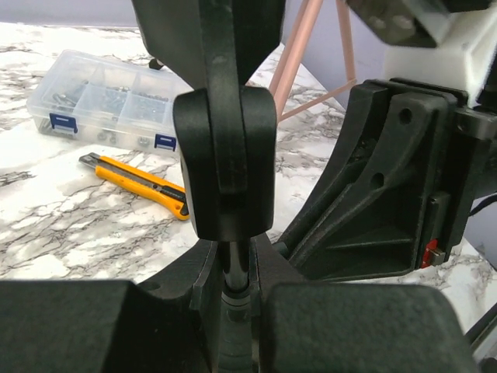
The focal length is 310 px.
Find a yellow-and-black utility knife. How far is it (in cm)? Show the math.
Location: (132, 179)
Edges: (131, 192), (143, 171)
Size in the image = √((143 - 131)² + (192 - 171)²) = 24 px
True size ≈ 2.9 cm
Distance = focal length × true size / size in the image = 310 × 2.9 / 24 = 37.5 cm
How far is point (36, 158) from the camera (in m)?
0.352
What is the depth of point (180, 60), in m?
0.080
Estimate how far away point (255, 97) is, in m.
0.071
